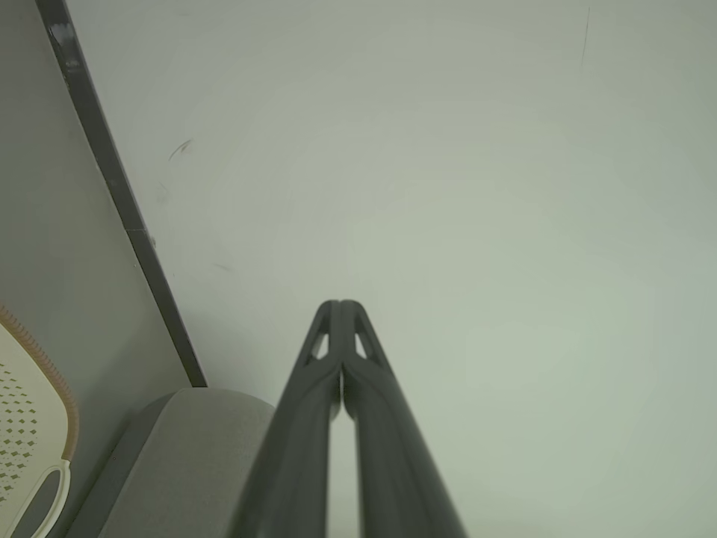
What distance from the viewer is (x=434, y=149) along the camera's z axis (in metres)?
0.698

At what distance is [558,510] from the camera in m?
1.321

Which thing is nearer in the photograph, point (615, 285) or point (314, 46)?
point (314, 46)

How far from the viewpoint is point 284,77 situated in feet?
2.070

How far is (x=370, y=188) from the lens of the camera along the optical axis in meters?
0.736

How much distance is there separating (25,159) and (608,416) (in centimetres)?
147.1

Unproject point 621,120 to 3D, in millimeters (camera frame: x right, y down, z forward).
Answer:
(477, -269, 661)

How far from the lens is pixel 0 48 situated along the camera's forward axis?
1.607 feet

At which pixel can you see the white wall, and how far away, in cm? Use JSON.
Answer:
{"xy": [540, 223], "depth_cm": 76.9}

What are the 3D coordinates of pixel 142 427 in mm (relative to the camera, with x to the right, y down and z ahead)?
(-406, 299, 673)

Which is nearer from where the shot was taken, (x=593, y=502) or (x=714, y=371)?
(x=714, y=371)

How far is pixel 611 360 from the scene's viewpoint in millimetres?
951

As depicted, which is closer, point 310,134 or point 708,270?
point 310,134

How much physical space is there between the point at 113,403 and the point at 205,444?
0.919 ft

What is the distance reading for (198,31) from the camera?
0.591 metres

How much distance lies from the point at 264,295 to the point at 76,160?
0.461 meters

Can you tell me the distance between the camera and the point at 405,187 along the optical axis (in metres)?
0.736

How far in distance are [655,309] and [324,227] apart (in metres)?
0.801
